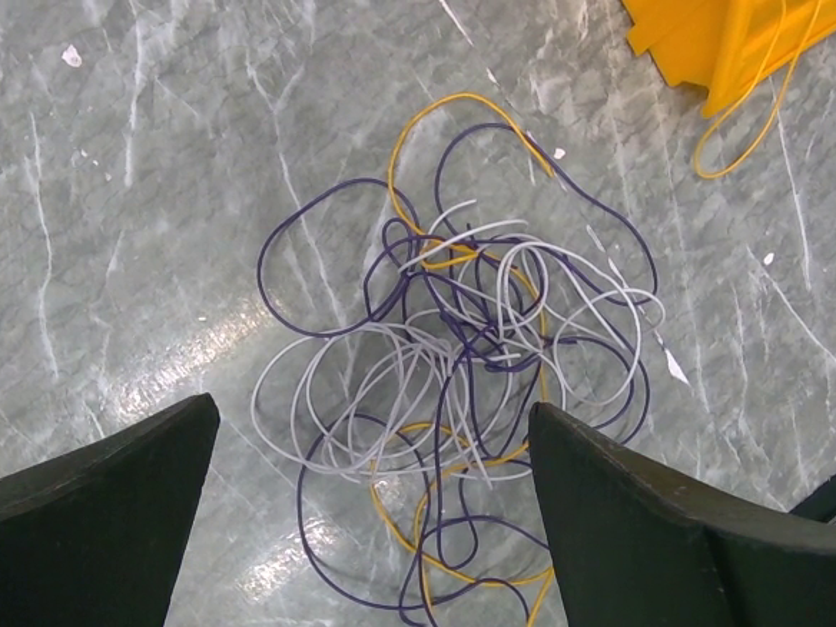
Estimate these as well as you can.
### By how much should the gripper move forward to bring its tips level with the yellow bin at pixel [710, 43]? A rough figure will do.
21 cm

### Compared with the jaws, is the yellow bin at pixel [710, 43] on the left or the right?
right

